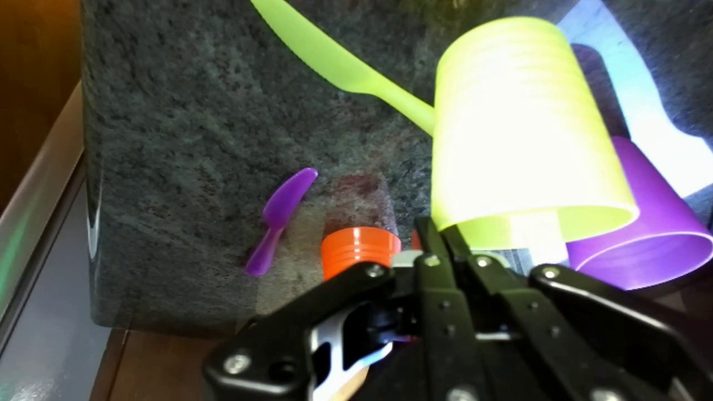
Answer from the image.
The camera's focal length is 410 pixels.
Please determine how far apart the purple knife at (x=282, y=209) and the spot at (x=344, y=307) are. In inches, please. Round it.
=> Roughly 9in.
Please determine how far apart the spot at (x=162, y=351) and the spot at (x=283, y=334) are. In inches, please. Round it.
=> Roughly 24in.
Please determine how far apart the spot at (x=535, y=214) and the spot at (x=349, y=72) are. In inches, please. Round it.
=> Roughly 5in.
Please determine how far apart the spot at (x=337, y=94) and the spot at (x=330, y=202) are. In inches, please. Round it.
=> Roughly 4in.
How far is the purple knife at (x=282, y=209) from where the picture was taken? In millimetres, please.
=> Roughly 331mm.
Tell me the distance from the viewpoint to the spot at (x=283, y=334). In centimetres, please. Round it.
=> Roughly 9cm.
